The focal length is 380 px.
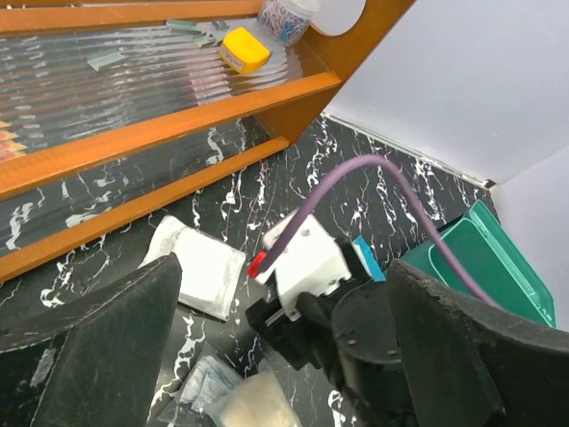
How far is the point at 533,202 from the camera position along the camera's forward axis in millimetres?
884

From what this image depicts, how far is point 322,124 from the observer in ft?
2.307

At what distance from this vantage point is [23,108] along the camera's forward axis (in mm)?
258

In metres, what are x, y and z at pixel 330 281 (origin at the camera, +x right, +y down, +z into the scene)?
(0.035, 0.051, 0.283)

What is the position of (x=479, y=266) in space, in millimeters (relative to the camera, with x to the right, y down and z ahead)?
(297, 81, 568)

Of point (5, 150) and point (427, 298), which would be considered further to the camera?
point (5, 150)

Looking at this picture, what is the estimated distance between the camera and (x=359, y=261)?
0.324 meters

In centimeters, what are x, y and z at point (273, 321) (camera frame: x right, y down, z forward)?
(-0.8, 8.5, 29.8)

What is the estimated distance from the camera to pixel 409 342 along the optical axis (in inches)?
4.70

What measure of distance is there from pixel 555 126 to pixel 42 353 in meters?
1.004

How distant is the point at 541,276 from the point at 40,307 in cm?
92.3

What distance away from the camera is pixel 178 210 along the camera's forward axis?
46.0cm

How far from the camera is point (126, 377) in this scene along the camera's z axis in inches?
3.97

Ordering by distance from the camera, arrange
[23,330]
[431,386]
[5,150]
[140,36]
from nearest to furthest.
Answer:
[23,330], [431,386], [5,150], [140,36]

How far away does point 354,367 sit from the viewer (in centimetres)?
20.1

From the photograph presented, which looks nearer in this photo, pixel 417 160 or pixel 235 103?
pixel 235 103

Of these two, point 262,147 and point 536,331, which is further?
point 262,147

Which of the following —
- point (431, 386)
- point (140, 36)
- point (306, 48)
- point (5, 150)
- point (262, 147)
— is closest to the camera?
point (431, 386)

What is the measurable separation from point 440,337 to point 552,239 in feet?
3.001

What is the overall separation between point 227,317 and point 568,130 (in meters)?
0.857

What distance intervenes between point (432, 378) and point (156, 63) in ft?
1.120

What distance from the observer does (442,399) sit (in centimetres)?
9.5

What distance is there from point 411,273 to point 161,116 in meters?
0.255
